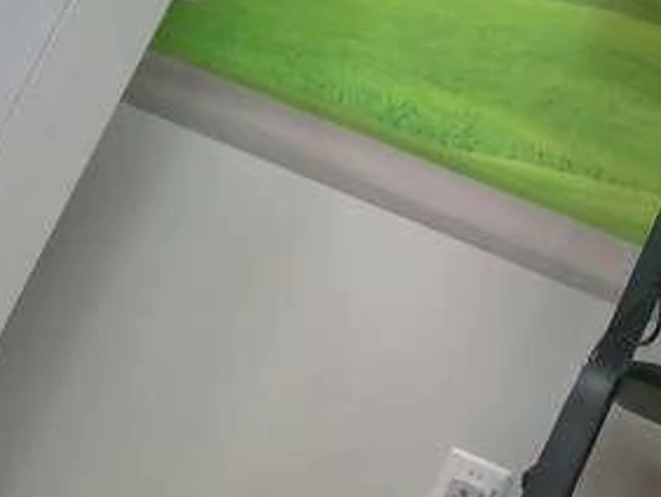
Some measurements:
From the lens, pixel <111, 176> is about 1391 millimeters away.
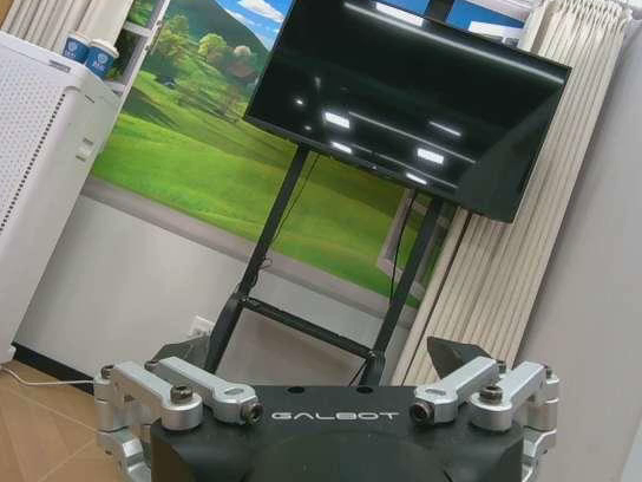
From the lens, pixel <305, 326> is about 1464 millimeters away.
